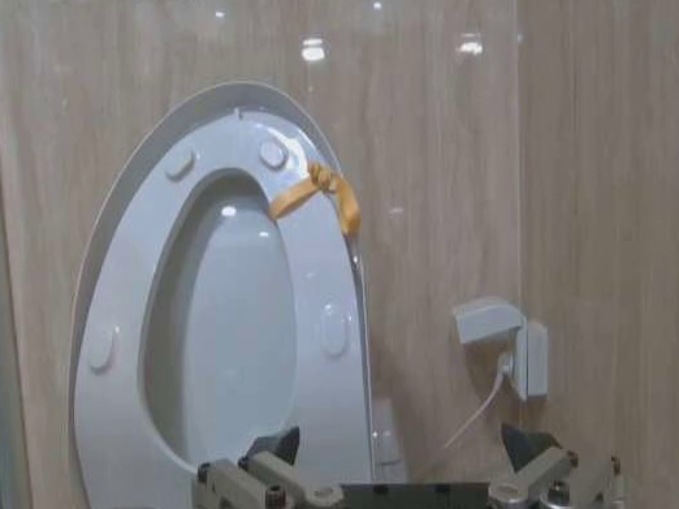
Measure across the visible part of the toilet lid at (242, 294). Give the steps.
Real size ≈ 38.4 cm
Edge pixels: (73, 331), (360, 270)
Apparent size = √((360 − 73)² + (331 − 270)²) = 293 px
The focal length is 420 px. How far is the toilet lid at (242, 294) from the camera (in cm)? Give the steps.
Distance = focal length × real size / apparent size = 420 × 38.4 / 293 = 55.0 cm
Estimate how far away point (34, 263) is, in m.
0.829
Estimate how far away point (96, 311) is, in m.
0.535
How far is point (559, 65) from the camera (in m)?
0.627
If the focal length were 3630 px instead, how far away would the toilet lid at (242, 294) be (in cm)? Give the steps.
Distance = focal length × real size / apparent size = 3630 × 38.4 / 293 = 475.7 cm
